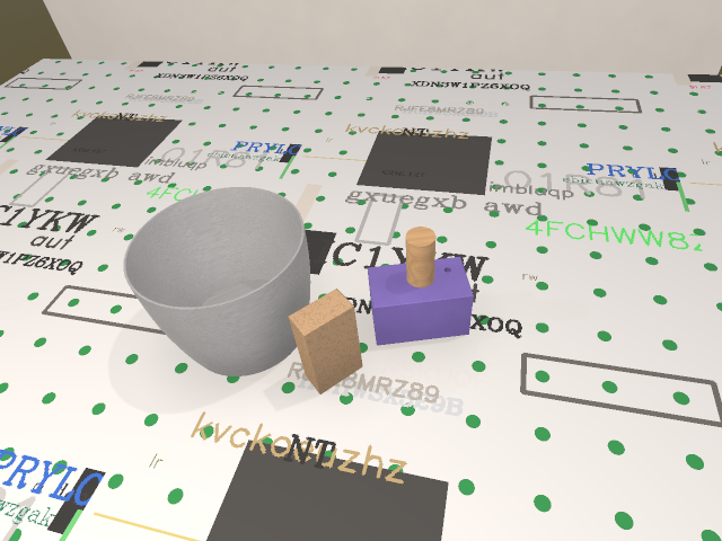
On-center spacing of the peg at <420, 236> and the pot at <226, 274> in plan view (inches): 5.3
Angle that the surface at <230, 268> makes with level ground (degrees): 77
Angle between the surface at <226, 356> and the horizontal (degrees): 80
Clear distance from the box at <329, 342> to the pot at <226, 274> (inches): 0.4
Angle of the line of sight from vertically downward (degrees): 45
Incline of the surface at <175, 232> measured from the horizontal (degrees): 87
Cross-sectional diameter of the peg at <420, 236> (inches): 0.8
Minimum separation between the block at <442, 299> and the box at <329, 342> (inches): 0.7
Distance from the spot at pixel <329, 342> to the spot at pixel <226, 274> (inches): 5.5
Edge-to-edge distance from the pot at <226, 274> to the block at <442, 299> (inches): 1.6
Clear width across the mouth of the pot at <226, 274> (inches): 4.5
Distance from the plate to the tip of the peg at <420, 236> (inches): 1.5
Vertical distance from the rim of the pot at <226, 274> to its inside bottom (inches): 3.4
